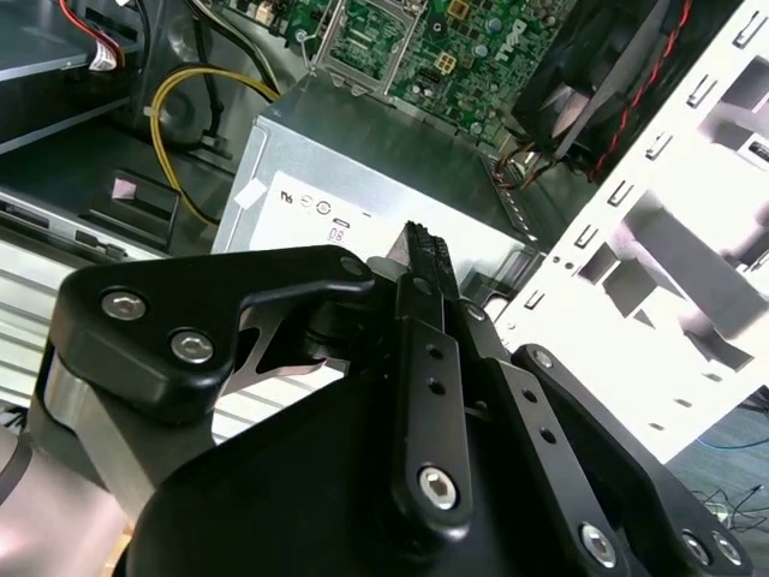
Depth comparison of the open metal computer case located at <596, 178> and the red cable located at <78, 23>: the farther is the red cable.
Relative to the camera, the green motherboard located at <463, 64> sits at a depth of 30.9 cm.
